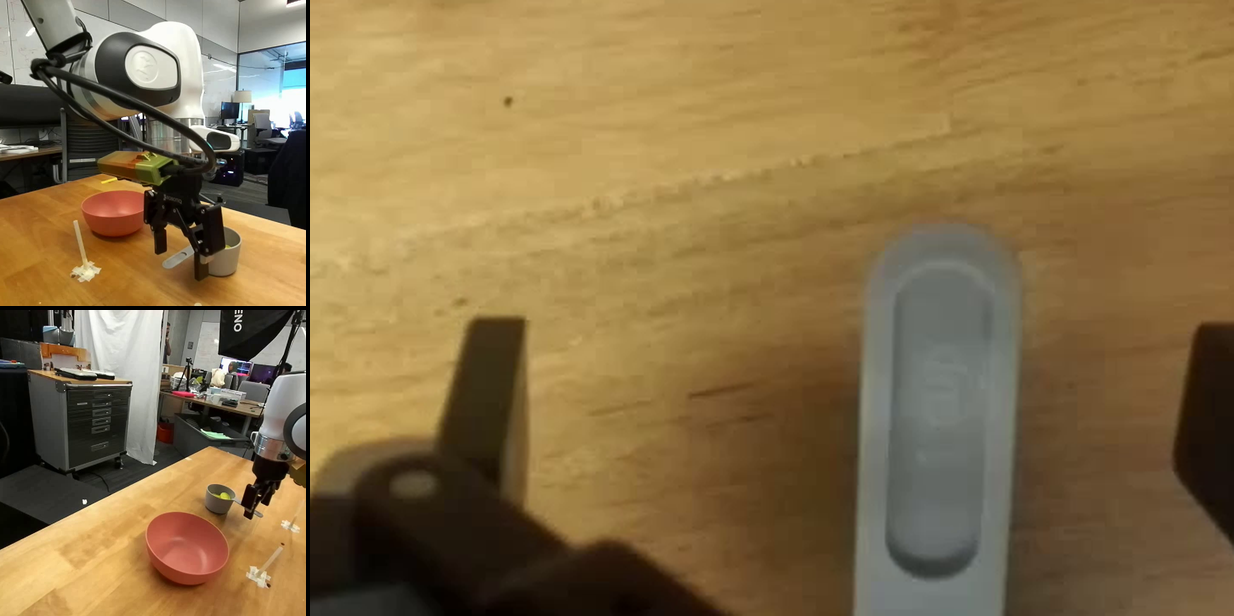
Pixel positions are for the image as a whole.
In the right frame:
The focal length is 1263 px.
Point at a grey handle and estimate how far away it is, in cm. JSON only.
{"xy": [939, 417], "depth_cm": 15.8}
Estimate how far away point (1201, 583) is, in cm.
22.4
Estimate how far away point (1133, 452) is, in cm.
21.8
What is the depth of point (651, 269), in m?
0.218
